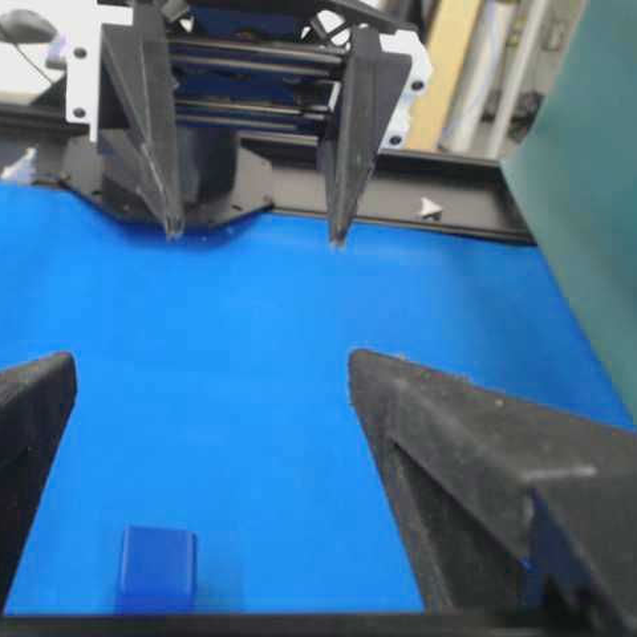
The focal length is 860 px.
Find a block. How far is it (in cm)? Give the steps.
Pixel: (157, 566)
Edges: (120, 569), (197, 569)
Size in the image = 197 - 120 = 77 px
True size ≈ 3.7 cm
Distance = focal length × true size / size in the image = 860 × 3.7 / 77 = 41.3 cm
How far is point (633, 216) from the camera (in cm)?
70.2
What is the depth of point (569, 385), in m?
0.67
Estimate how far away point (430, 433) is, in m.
0.11
